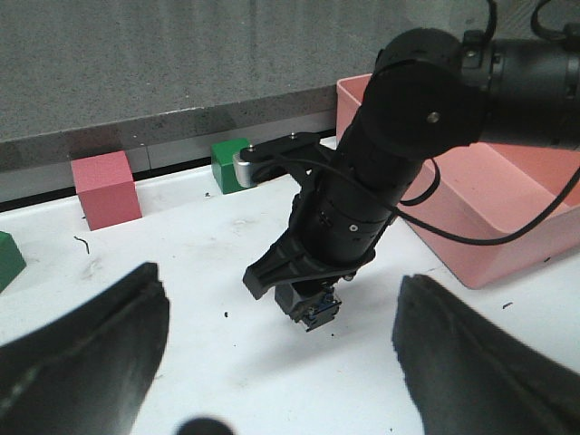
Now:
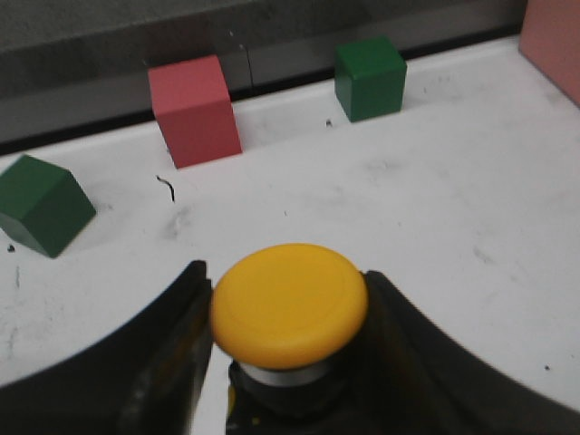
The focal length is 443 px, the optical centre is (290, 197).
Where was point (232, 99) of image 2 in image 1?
[135, 179]
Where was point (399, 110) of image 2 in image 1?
[257, 185]
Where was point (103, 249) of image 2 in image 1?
[35, 290]
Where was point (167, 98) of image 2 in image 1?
[86, 180]
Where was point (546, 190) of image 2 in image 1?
hidden
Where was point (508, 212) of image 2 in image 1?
hidden
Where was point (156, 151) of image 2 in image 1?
[74, 218]
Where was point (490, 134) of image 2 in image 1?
hidden
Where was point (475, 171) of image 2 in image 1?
hidden
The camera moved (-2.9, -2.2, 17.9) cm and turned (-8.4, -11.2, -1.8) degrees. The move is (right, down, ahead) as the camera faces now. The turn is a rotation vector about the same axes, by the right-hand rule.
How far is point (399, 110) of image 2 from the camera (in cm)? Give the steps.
In image 1: (257, 185)
Lens distortion: small
With the camera's turn undone = (257, 185) rotated by (8.4, 11.2, 1.8) degrees = (346, 119)
Parallax in x = 346 − 399 = -53 px
Pixels from centre = 346 − 290 = 56 px
Depth = (focal length × move right − pixels from centre × move ahead) / parallax = (443 × (-2.9) − 56 × 17.9) / (-53) = (-1284.7 − 1002.4) / (-53) = -2287.1 / (-53) = 43.2 cm
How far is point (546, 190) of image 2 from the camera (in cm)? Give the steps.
In image 1: hidden, so can't triangulate
Estimated depth ≈ 35.2 cm
